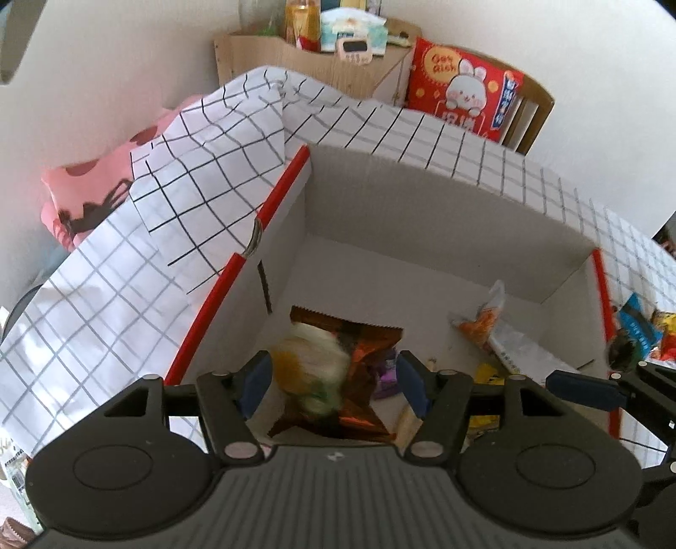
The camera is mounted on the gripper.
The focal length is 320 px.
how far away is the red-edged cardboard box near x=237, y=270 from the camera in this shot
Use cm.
about 17.5 cm
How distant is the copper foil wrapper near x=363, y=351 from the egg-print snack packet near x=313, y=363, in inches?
about 1.5 in
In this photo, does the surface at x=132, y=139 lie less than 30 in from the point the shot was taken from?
yes
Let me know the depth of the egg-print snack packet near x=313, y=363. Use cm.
about 20.3 cm
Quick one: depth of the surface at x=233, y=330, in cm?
about 19.5 cm
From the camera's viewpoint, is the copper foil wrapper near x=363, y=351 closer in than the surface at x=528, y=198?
yes
